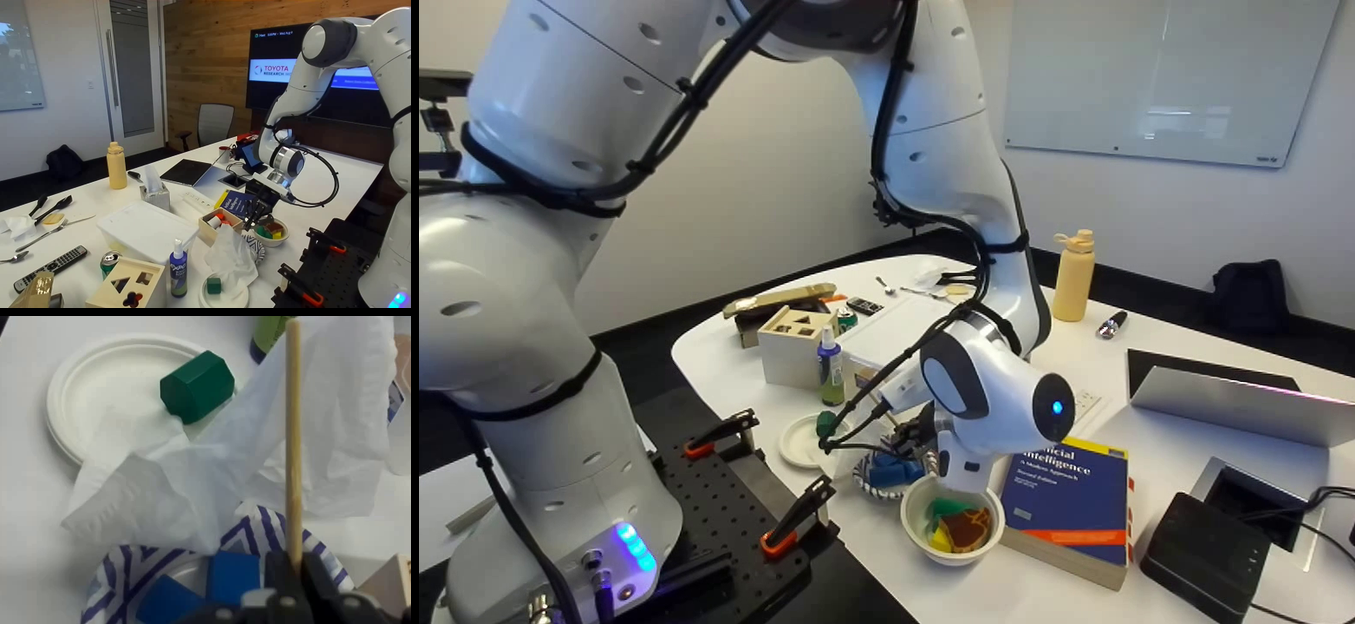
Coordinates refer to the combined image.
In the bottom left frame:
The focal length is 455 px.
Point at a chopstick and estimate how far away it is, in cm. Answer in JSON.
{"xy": [294, 444], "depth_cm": 16.5}
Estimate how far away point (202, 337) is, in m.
0.408
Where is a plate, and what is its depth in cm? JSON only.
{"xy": [106, 382], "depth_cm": 35.1}
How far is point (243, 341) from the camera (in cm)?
41.6
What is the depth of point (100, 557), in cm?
28.1
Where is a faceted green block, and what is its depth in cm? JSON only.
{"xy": [196, 388], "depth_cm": 32.2}
